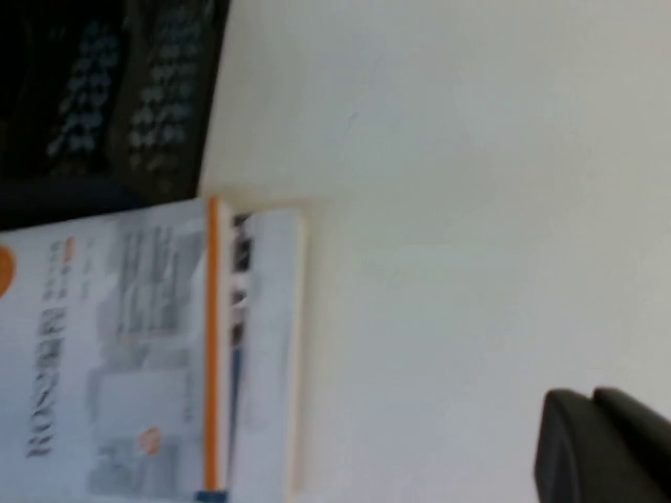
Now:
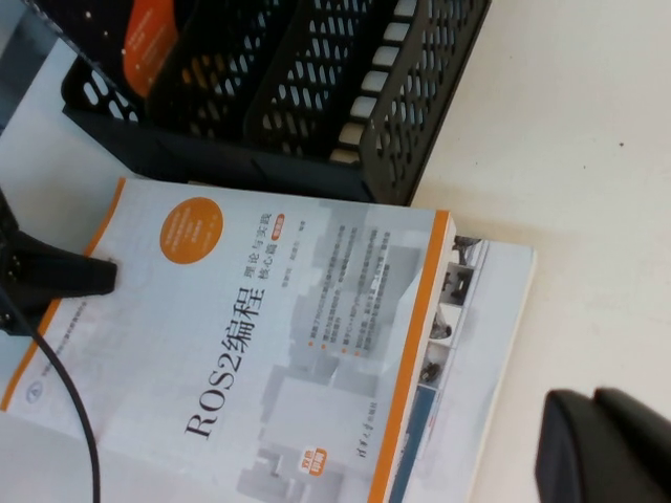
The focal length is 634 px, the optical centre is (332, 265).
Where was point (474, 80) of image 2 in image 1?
[227, 91]
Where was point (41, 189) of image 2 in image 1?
out of view
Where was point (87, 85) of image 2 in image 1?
out of view
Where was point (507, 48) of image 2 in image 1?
[249, 60]
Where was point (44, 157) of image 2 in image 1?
out of view
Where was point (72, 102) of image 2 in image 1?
out of view
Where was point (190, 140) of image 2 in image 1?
out of view
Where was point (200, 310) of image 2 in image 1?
[9, 345]
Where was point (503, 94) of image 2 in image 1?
[254, 98]
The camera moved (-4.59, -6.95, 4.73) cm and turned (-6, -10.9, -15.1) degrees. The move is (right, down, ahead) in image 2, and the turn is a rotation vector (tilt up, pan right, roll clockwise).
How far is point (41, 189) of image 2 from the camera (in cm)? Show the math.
Same point in image 1: out of view, so can't triangulate
Depth by eye ≈ 57.8 cm
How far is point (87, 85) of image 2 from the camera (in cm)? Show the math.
Same point in image 1: out of view, so can't triangulate
Depth by eye ≈ 46.5 cm
